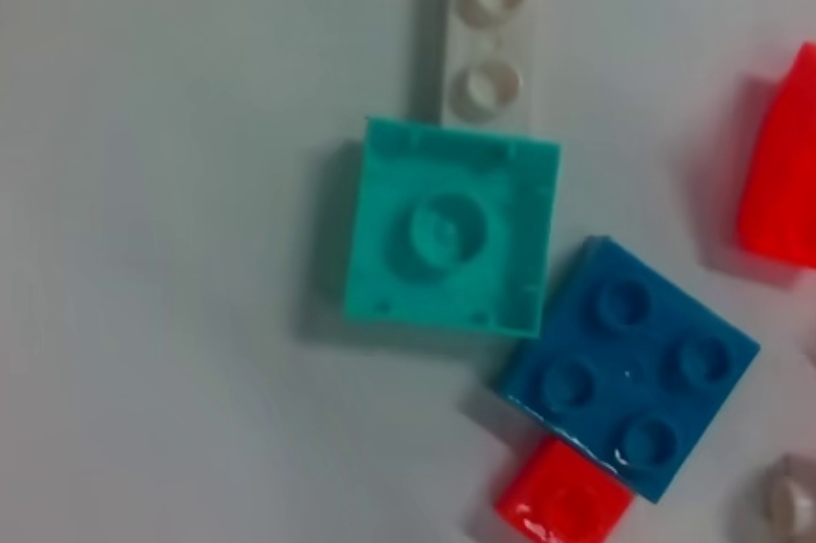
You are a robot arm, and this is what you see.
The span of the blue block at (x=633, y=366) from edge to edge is 3.1 cm.
